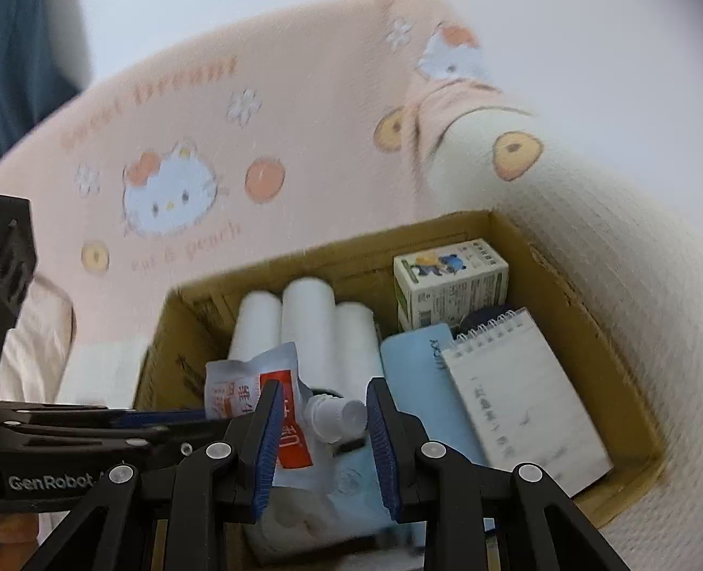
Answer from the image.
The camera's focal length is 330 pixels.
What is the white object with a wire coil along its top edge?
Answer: It is a spiral-bound notepad.
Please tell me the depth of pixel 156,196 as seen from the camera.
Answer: The camera is 44.5 cm from pixel 156,196.
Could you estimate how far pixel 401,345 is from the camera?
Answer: The depth is 25.2 cm.
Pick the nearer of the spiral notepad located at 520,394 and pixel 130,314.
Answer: The spiral notepad located at 520,394 is in front.
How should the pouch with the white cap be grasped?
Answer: Gently, without squeezing its soft body.
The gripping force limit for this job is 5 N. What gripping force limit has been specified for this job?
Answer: The specified gripping force limit is 5 N.
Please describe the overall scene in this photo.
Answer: A black two-fingered gripper reaches over an open cardboard box holding assorted small household items. Behind the box is a pale pink fabric printed with cartoon cats and fruit, beside a white textured surface.
